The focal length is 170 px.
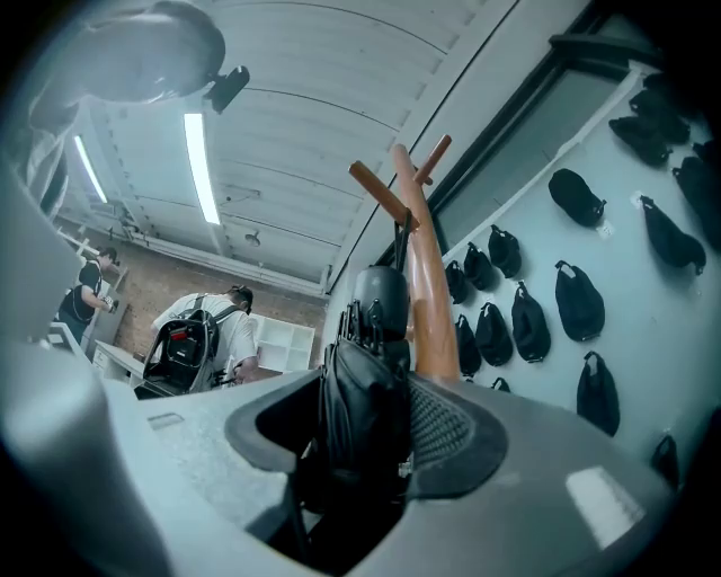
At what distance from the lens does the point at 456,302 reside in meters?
0.821

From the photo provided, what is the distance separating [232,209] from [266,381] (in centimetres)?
256.9

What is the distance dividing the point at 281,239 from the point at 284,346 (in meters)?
1.496

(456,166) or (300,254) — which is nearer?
(456,166)

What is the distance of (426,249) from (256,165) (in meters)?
2.010

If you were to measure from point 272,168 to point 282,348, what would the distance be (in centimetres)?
216.0

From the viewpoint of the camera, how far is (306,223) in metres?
2.002

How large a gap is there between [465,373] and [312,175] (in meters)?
1.942

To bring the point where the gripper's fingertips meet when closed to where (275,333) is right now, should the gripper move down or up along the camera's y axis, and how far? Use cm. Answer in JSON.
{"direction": "down", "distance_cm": 55.1}

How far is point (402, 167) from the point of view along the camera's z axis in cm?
24.5

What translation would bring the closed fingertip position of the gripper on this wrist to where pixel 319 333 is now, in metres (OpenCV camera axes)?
(-0.643, 0.649, 2.549)

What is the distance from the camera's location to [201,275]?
7.328 ft

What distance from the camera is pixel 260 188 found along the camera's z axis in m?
1.567

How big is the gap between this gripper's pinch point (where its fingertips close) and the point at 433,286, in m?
0.092

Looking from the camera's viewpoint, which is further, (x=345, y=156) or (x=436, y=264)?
(x=345, y=156)

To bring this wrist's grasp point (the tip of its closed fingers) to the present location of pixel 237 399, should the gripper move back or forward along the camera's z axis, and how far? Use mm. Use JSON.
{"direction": "back", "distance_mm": 49}

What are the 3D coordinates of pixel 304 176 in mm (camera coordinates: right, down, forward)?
(-545, -1118, 1466)

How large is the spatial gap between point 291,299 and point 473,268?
2.631m

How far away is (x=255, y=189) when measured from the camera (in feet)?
5.175

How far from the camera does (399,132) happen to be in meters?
1.073

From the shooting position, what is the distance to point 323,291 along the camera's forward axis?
2725mm

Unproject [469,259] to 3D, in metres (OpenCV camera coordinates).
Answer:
(0.559, -0.152, 0.781)

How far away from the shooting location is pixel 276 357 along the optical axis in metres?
2.072

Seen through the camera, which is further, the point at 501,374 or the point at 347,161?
the point at 347,161

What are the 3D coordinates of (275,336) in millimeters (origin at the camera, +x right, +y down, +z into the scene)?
(-1159, 646, 2163)

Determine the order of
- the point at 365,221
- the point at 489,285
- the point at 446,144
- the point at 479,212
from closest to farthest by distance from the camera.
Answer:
1. the point at 446,144
2. the point at 489,285
3. the point at 479,212
4. the point at 365,221

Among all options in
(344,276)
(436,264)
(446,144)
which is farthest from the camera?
(344,276)
